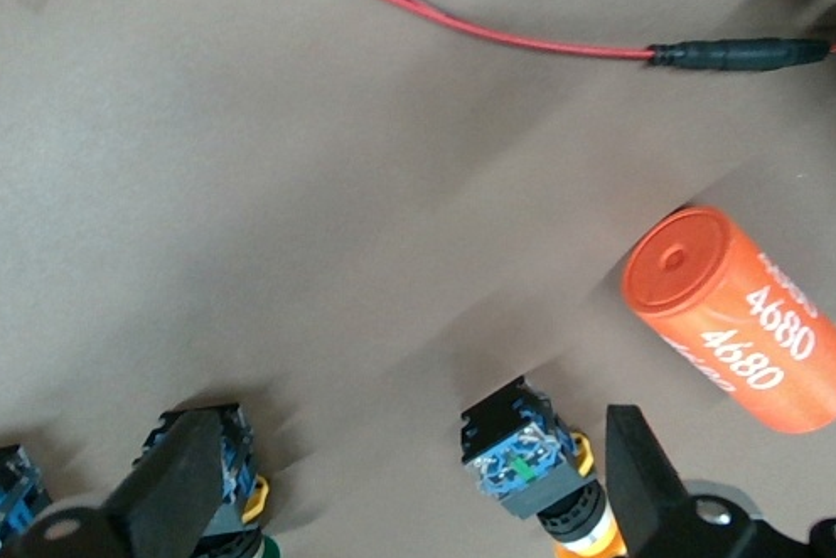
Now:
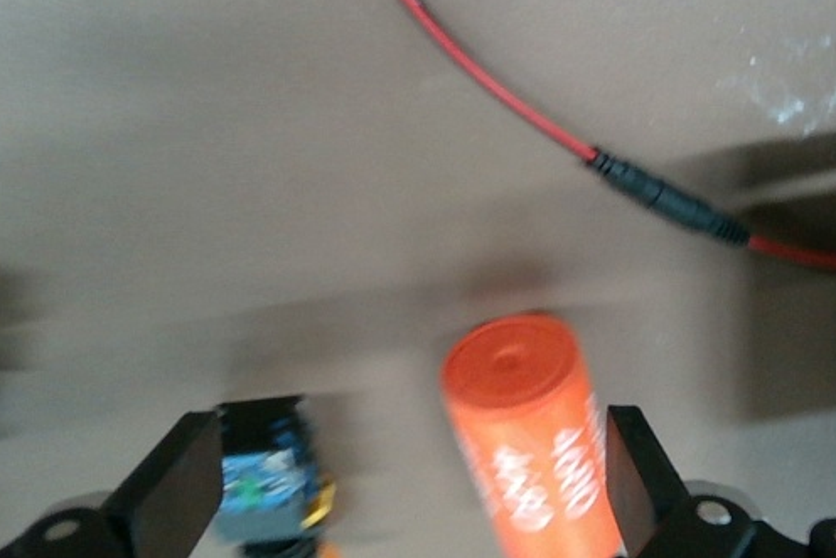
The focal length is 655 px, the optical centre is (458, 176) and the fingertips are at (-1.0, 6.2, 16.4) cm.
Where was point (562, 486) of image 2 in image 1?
[777, 339]
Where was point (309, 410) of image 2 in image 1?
[535, 384]
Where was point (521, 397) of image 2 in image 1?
[698, 281]
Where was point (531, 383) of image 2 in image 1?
[702, 267]
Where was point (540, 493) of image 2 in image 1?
[759, 358]
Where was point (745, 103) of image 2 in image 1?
out of view
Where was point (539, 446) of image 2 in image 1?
[736, 318]
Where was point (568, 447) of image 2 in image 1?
[764, 304]
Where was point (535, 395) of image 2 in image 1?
[709, 274]
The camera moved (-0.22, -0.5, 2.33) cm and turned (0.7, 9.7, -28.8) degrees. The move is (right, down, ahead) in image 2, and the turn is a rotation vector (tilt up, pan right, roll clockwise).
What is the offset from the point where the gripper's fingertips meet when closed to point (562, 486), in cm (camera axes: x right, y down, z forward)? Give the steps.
Match in image 1: (777, 339)
Lens distortion: small
Corrected for the turn = (777, 339) rotated by (-0.7, -9.7, 28.8) degrees = (543, 439)
Parallax in y = 439 - 486 = -47 px
Pixels from centre = 439 - 176 = 263 px
Depth = (focal length * move down - pixels from centre * move ahead) / parallax = (655 * (-0.5) - 263 * 2.33) / (-47) = (-327.5 - 612.79) / (-47) = -940.29 / (-47) = 20.0 cm
Right of the camera = (x - centre x) * depth / focal length = (562 - 458) * 20.0 / 655 = 3.2 cm
Down from the camera = (y - centre y) * depth / focal length = (486 - 176) * 20.0 / 655 = 9.5 cm
Offset = (right, down, depth) - fingertips = (3.2, 9.5, 20.0) - (-1.0, 6.2, 16.4) = (4.2, 3.3, 3.6) cm
Would the fingertips close on that exact spot? no
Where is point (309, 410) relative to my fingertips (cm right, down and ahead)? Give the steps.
Match in image 1: (535, 384)
Lens distortion: small
Corrected for the turn = (535, 384) rotated by (-0.7, -9.7, 28.8) degrees = (315, 378)
Parallax in y = 378 - 410 = -32 px
Pixels from centre = 378 - 176 = 202 px
Depth = (focal length * move down - pixels from centre * move ahead) / parallax = (655 * (-0.5) - 202 * 2.33) / (-32) = (-327.5 - 470.66) / (-32) = -798.16 / (-32) = 24.9 cm
Right of the camera = (x - centre x) * depth / focal length = (309 - 458) * 24.9 / 655 = -5.7 cm
Down from the camera = (y - centre y) * depth / focal length = (410 - 176) * 24.9 / 655 = 8.9 cm
Offset = (right, down, depth) - fingertips = (-5.7, 8.9, 24.9) - (-1.0, 6.2, 16.4) = (-4.7, 2.7, 8.5) cm
Would the fingertips close on that exact spot? no
